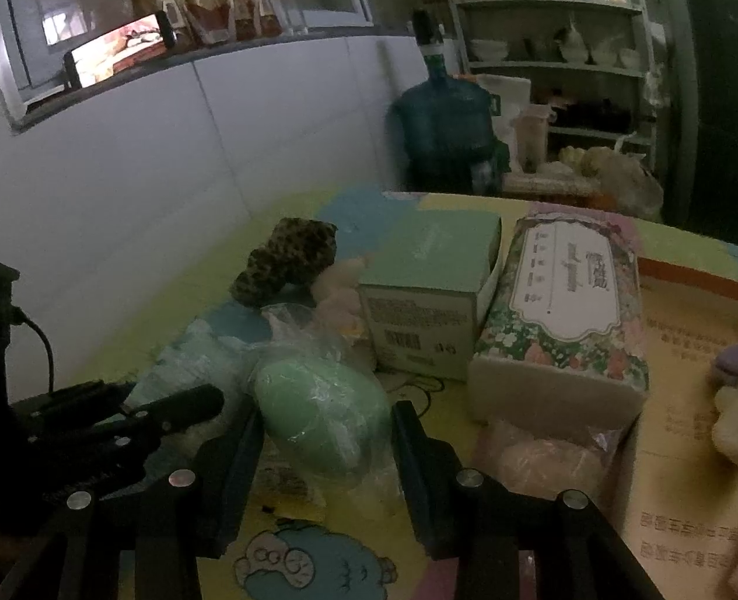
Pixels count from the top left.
[request] Say whether the plastic-wrapped pale-green round sponge at [323, 421] is located less than 20 cm from the camera that shot this.
[reply] yes
[request] Say whether the spot at [613, 179] is located less than 200 cm from the camera that shot this.
[reply] yes
[request] Say whether the spot at [564, 404] is located less than 20 cm from the camera that shot this.
[reply] yes
[request] Say whether the spot at [192, 199] is located less than 20 cm from the camera that shot this.
[reply] no
[request] Say whether the spot at [261, 337] is located less than 50 cm from the camera that shot this.
[reply] yes
[request] Say whether the spot at [570, 449] is located less than 8.8 cm from the camera that shot this.
[reply] no
[request] Checking: how far is the spot at [570, 449] from the plastic-wrapped pale-green round sponge at [323, 421]?
[reply] They're about 10.0 cm apart.
[request] Would you say the spot at [229, 444] sits under 5 cm away from the camera?
[reply] no
